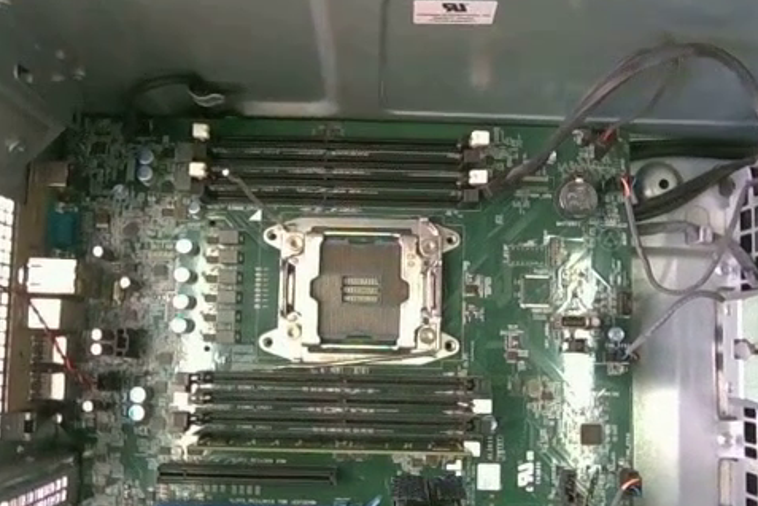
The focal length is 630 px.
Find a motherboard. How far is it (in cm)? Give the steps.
Pixel: (317, 320)
Edge pixels: (79, 373), (625, 356)
Size in the image = √((625 − 79)² + (373 − 356)²) = 546 px
True size ≈ 28.5 cm
Distance from the camera = focal length × true size / size in the image = 630 × 28.5 / 546 = 32.9 cm
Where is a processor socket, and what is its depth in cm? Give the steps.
Pixel: (358, 277)
Edge pixels: (281, 289), (441, 291)
Size in the image = √((441 − 281)² + (291 − 289)²) = 160 px
True size ≈ 8.3 cm
Distance from the camera = focal length × true size / size in the image = 630 × 8.3 / 160 = 32.7 cm
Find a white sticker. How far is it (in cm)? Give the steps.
Pixel: (436, 10)
Edge pixels: (413, 12), (495, 12)
Size in the image = 495 − 413 = 82 px
True size ≈ 3.0 cm
Distance from the camera = focal length × true size / size in the image = 630 × 3.0 / 82 = 23.0 cm
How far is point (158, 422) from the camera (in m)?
0.323
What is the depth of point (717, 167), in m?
0.352
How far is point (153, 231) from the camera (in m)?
0.331
